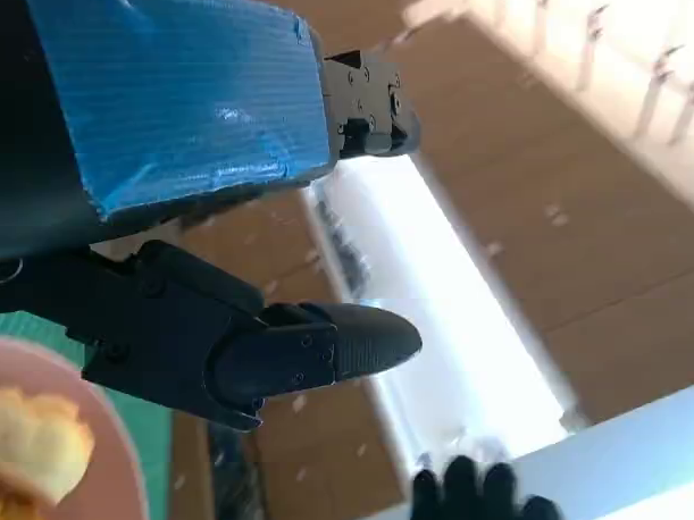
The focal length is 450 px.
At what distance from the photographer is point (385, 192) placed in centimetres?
274.6

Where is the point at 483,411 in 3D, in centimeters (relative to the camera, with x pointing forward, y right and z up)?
(180.3, 55.3, -61.6)

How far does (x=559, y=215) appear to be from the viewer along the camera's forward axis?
6.630ft

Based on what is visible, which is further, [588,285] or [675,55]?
[675,55]

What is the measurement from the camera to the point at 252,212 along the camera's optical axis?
2696 millimetres

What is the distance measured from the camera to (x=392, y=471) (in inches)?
65.31

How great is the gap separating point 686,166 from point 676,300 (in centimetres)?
91.2

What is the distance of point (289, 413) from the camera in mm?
1908

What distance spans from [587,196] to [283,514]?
186.9cm

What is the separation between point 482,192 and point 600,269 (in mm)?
683

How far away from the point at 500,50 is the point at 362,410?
2.411 meters

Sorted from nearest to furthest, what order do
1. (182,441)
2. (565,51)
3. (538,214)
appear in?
(182,441) < (538,214) < (565,51)

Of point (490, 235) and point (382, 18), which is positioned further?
point (382, 18)

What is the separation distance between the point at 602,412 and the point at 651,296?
0.495 meters

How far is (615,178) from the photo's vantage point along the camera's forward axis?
2.033 metres

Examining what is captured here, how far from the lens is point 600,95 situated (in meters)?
2.689

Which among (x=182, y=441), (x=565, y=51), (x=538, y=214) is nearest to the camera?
(x=182, y=441)

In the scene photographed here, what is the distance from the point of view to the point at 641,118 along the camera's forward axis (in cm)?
240.3

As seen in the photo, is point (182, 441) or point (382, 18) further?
point (382, 18)

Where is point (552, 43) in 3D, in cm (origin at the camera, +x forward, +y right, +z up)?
(310.7, 142.8, 150.4)

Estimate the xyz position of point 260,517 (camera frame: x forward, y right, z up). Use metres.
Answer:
(1.715, -0.338, -1.008)

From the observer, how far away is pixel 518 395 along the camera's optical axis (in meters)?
1.783

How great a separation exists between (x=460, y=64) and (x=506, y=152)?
93.3 centimetres
